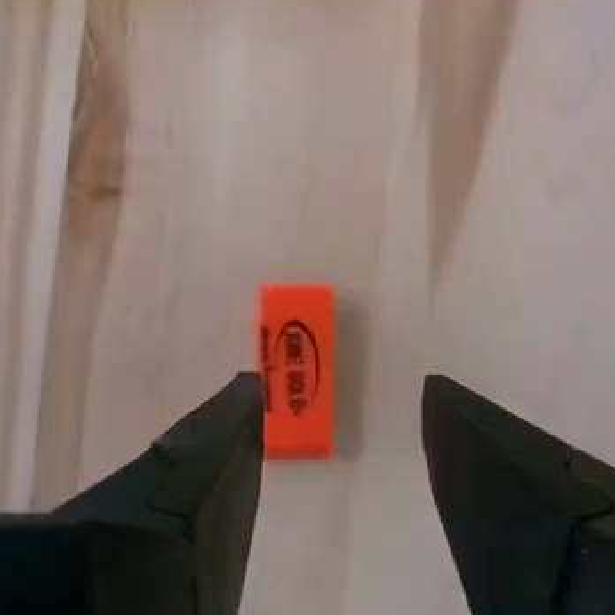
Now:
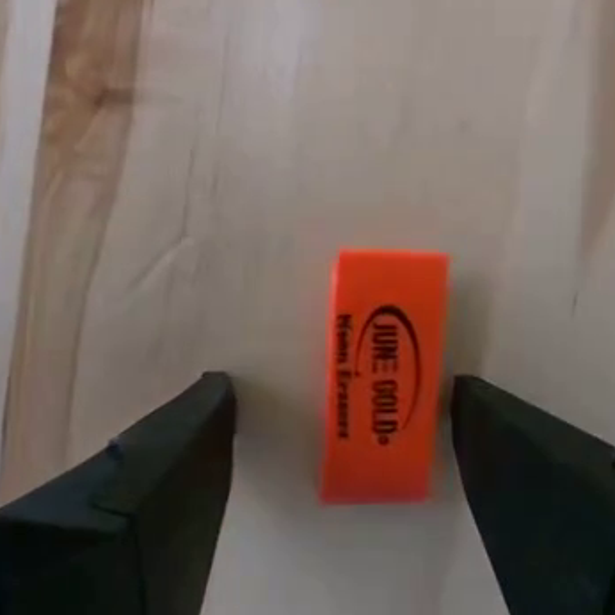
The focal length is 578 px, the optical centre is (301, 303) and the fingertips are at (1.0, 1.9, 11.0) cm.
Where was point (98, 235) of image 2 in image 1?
[100, 285]
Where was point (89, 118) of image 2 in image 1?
[92, 206]
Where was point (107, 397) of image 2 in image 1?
[109, 396]
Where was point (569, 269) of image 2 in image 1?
[421, 292]
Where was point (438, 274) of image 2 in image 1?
[327, 298]
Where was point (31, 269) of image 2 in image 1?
[55, 310]
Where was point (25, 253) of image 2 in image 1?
[52, 300]
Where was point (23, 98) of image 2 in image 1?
[49, 200]
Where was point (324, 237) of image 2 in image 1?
[248, 275]
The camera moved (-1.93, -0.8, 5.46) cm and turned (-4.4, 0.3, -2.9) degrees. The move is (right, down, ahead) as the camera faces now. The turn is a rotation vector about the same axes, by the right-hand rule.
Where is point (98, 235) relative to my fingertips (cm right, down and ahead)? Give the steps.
In image 1: (100, 285)
Lens distortion: small
Corrected for the turn = (100, 285) rotated by (4.4, -0.3, 2.9) degrees = (98, 230)
Disparity in y = 230 - 235 = -5 px, too small to triangulate
Depth by eye ≈ 11.3 cm
Right of the camera = (x - centre x) * depth / focal length = (98 - 301) * 11.3 / 578 = -4.0 cm
Down from the camera = (y - centre y) * depth / focal length = (235 - 303) * 11.3 / 578 = -1.3 cm
Offset = (right, down, depth) - fingertips = (-4.0, -1.3, 11.3) - (1.0, 1.9, 11.0) = (-5.0, -3.2, 0.3) cm
Is that point where the fingertips would close? no
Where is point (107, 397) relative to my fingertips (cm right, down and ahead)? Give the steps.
In image 1: (109, 396)
Lens distortion: small
Corrected for the turn = (109, 396) rotated by (4.4, -0.3, 2.9) degrees = (104, 341)
Disparity in y = 341 - 397 = -56 px
Pixels from centre = 341 - 303 = 38 px
Depth = (focal length * move down - pixels from centre * move ahead) / disparity = (578 * (-0.8) - 38 * 5.46) / (-56) = (-462.4 - 207.48) / (-56) = -669.88 / (-56) = 12.0 cm
Right of the camera = (x - centre x) * depth / focal length = (107 - 301) * 12.0 / 578 = -4.0 cm
Down from the camera = (y - centre y) * depth / focal length = (397 - 303) * 12.0 / 578 = 2.0 cm
Offset = (right, down, depth) - fingertips = (-4.0, 2.0, 12.0) - (1.0, 1.9, 11.0) = (-5.0, 0.1, 1.0) cm
Is that point where the fingertips would close? no
